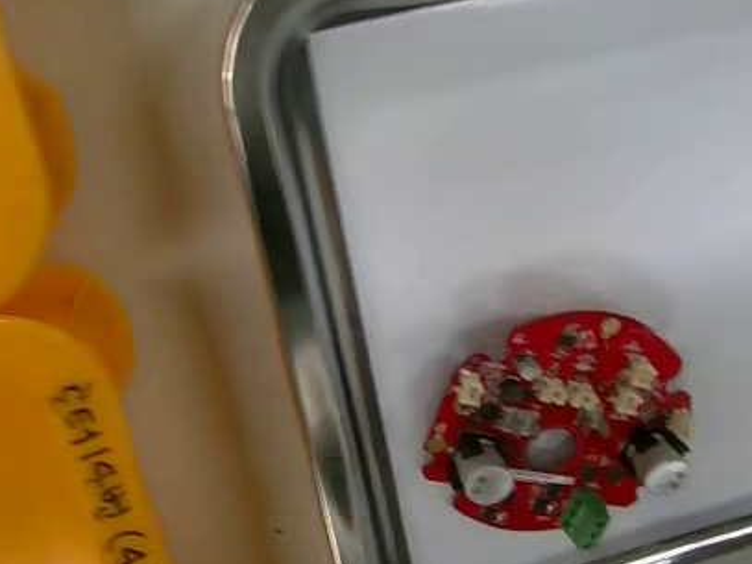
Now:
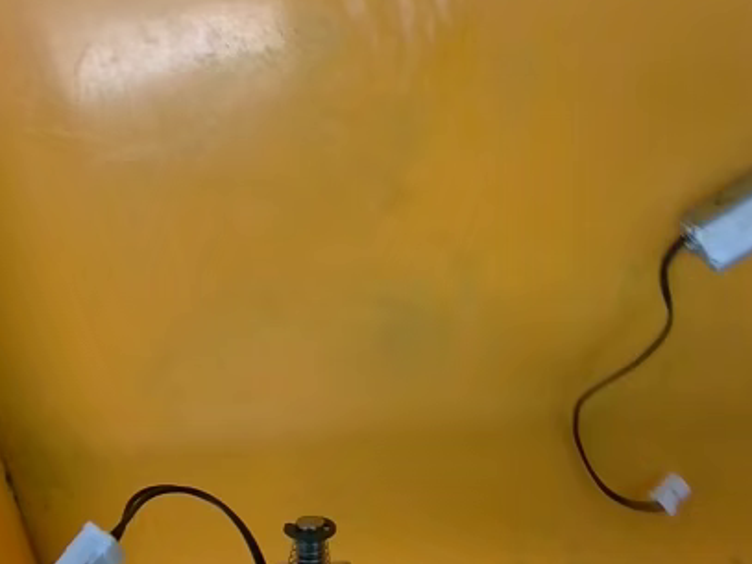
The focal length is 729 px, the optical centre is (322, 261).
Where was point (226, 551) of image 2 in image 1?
out of view
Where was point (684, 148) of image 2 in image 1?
out of view
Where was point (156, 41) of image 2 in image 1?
out of view
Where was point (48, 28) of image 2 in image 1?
out of view
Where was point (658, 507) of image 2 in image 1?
out of view
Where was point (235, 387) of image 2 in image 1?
out of view
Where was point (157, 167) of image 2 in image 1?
out of view
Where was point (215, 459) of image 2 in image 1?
out of view
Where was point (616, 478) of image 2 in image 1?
out of view
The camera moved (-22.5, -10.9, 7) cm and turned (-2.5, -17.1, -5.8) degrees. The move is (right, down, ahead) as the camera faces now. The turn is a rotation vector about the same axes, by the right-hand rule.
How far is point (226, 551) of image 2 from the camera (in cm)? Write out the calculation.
In image 1: out of view, so can't triangulate
Depth ≈ 20.4 cm
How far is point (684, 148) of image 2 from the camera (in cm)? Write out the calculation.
In image 1: out of view, so can't triangulate
Depth ≈ 15.0 cm
